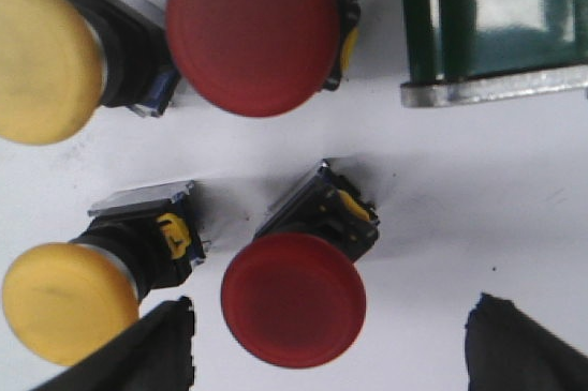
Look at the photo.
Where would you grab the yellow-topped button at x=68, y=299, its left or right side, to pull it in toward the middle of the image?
Right

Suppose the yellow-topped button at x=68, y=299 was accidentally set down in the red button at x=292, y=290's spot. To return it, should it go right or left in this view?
Left

